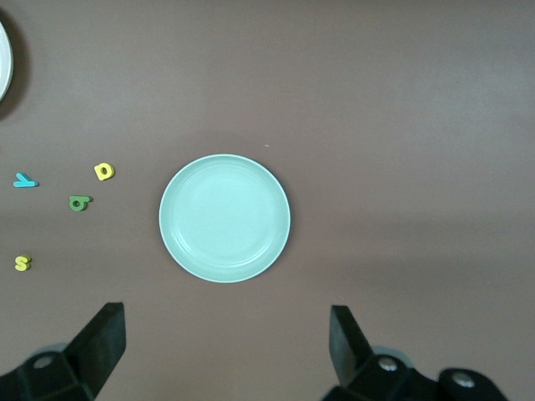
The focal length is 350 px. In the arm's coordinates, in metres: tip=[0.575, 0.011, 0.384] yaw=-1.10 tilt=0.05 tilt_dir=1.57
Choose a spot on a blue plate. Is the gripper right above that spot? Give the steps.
Blue plate: pixel (224, 210)
Where the gripper would land: (255, 201)
Gap right in the image ≈ -0.048 m
Gap up in the image ≈ -0.015 m
Image right, in the arm's axes = (cos(yaw), sin(yaw)) = (cos(-1.10), sin(-1.10)) = (0.454, -0.891)
Image up, in the arm's axes = (-sin(yaw), cos(yaw)) = (0.891, 0.454)
Move = gap right * image right + gap up * image up = -0.048 * (0.454, -0.891) + (-0.015) * (0.891, 0.454) = (-0.035, 0.036) m
New position = tip + move = (0.575, 0.011) + (-0.035, 0.036) = (0.540, 0.047) m
Distance to move = sqrt((-0.035)^2 + 0.036^2) = 0.050 m
Lined up (within 0.02 m)? 0.050 >= 0.02, so no
